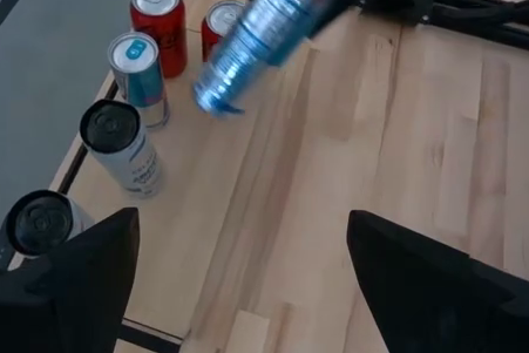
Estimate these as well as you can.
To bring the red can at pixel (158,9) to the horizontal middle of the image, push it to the right.
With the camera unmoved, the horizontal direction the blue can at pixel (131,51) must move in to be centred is right.
